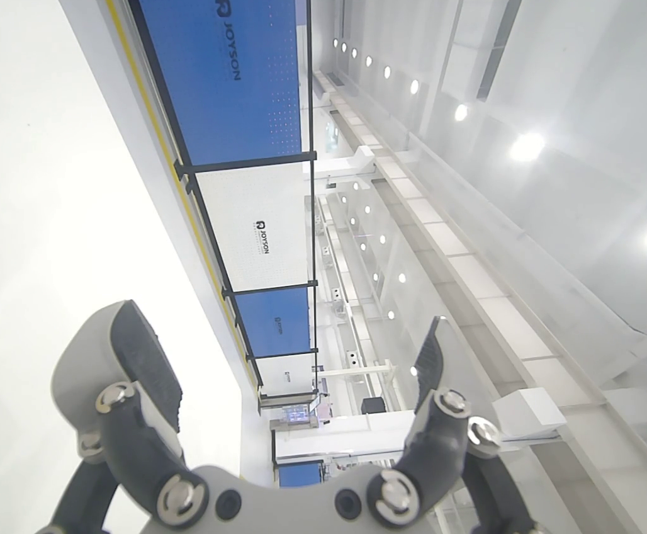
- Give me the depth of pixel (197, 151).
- 7.3 ft
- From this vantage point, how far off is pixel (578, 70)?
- 9.1 ft
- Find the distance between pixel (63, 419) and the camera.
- 0.7 ft
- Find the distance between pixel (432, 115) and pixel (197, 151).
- 12.5 ft
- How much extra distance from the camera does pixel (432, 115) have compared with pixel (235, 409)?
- 12.8 ft
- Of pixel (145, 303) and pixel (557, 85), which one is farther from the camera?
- Pixel (557, 85)
